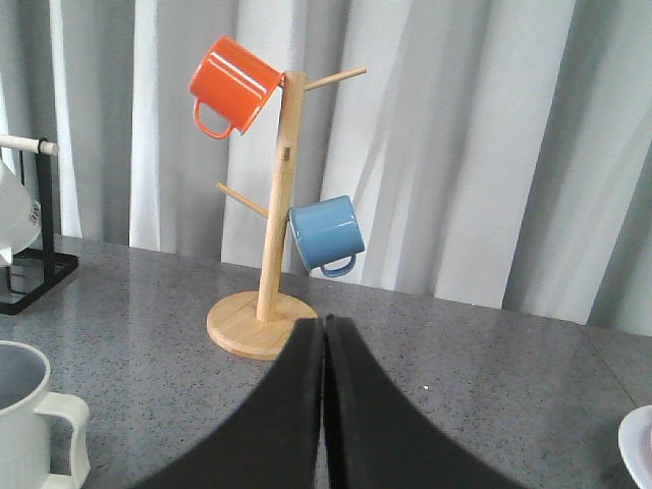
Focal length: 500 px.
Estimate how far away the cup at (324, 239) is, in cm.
53.2
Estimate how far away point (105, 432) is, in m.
0.41
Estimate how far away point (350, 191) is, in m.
0.67
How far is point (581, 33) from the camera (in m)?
0.60
